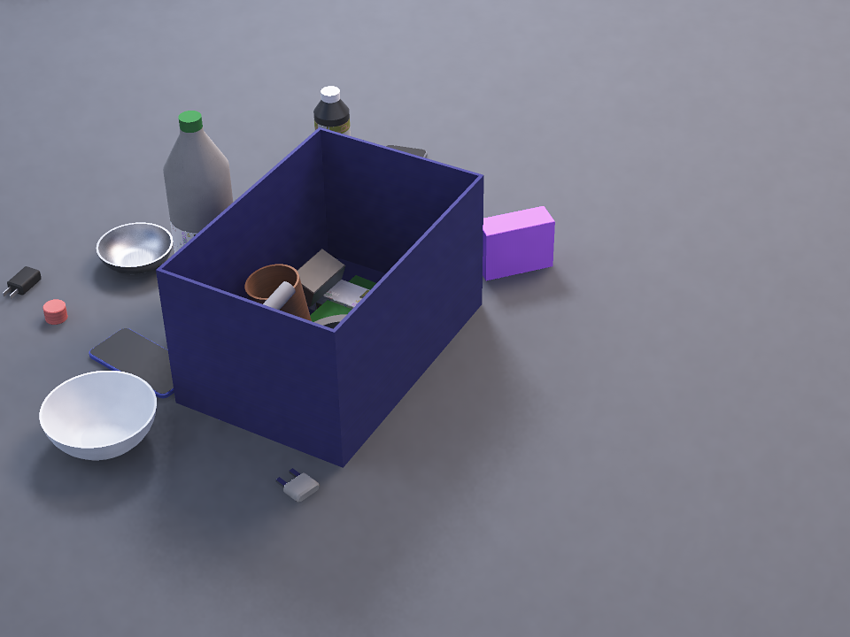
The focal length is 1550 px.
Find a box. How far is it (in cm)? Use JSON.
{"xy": [517, 242], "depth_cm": 222.6}
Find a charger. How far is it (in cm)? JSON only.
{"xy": [22, 281], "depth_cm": 223.2}
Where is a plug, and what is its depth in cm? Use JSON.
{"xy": [298, 486], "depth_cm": 190.5}
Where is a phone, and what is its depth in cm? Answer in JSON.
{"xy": [136, 359], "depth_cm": 210.8}
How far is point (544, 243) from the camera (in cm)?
224.4
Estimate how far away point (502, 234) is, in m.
2.208
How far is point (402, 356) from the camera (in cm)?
201.0
